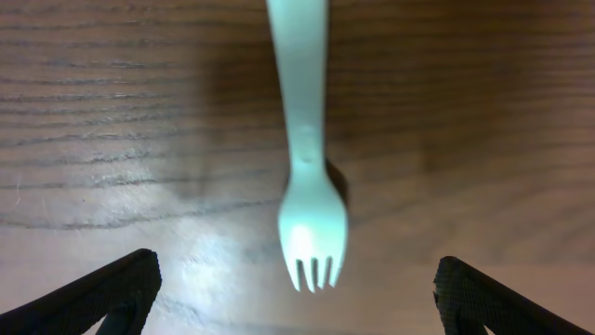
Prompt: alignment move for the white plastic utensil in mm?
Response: 7 mm right, 6 mm up

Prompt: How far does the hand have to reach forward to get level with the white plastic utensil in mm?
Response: 27 mm

